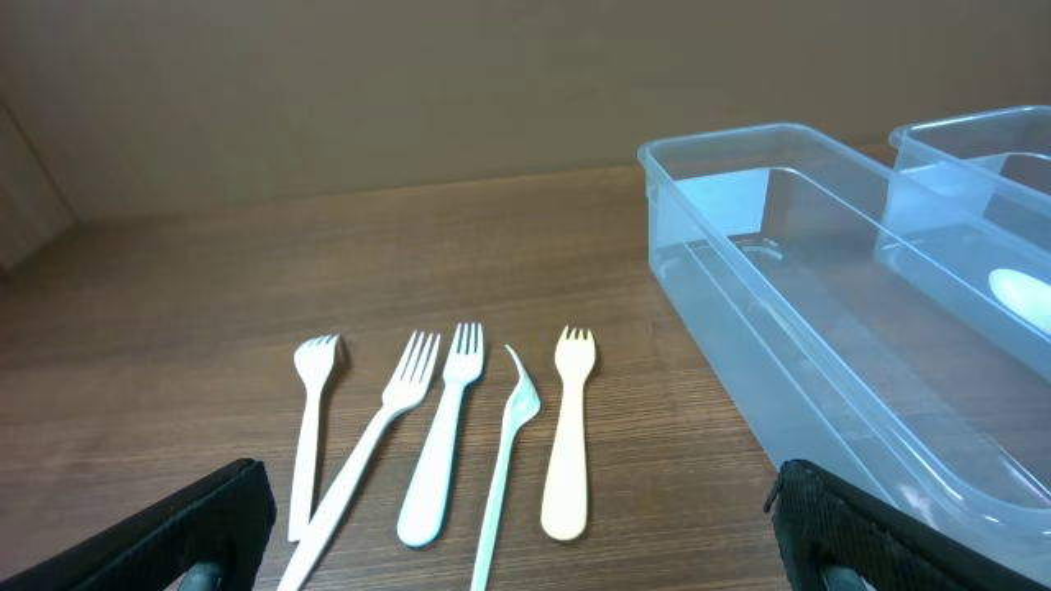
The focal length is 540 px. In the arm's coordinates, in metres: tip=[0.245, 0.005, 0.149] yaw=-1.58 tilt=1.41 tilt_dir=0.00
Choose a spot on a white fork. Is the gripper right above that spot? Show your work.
White fork: at (421, 517)
Where the gripper would land: below the picture
Offset right in the picture ≈ -0.066 m
Offset up in the picture ≈ 0.094 m
Picture right, in the arm's axes = (cos(yaw), sin(yaw)) = (cos(-1.58), sin(-1.58)) = (-0.009, -1.000)
Picture up, in the arm's axes = (-sin(yaw), cos(yaw)) = (1.000, -0.009)
Move = offset right × picture right + offset up × picture up = -0.066 × (-0.009, -1.000) + 0.094 × (1.000, -0.009) = (0.095, 0.065) m
New position = tip + move = (0.245, 0.005) + (0.095, 0.065) = (0.340, 0.070) m
Distance to move = √(0.095² + 0.065²) = 0.115 m
Lined up (within 0.02 m)? 0.115 ≥ 0.02, so no
